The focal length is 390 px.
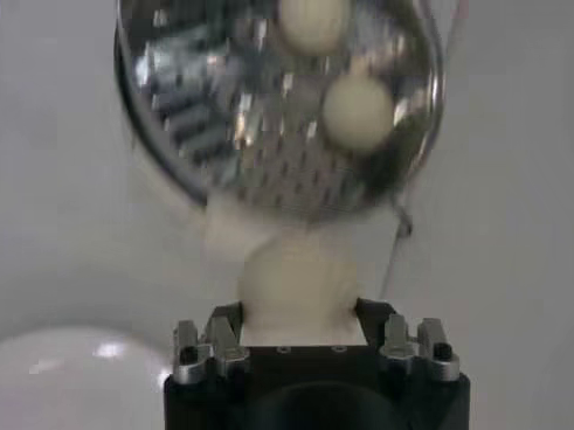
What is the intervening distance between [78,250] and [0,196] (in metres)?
0.10

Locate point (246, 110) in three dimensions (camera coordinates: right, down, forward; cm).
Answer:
(-3.9, -10.0, 37.0)

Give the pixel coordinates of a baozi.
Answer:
(299,281)

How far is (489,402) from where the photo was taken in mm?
384

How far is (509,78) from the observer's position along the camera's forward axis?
0.56m

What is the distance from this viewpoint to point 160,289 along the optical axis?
1.499 ft

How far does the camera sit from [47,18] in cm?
44.0

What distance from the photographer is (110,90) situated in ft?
1.50

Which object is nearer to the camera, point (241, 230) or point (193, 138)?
point (241, 230)

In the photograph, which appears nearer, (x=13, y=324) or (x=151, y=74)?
(x=151, y=74)

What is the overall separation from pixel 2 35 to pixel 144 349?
38.0 centimetres

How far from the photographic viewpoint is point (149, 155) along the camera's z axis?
1.067 ft

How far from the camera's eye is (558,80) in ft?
1.60

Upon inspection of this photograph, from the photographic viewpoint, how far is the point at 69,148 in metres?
0.43

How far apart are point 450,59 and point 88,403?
0.75m

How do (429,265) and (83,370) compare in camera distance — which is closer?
(83,370)

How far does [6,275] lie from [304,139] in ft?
1.12

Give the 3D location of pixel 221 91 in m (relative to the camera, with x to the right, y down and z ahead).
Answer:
(-0.061, -0.115, 0.361)
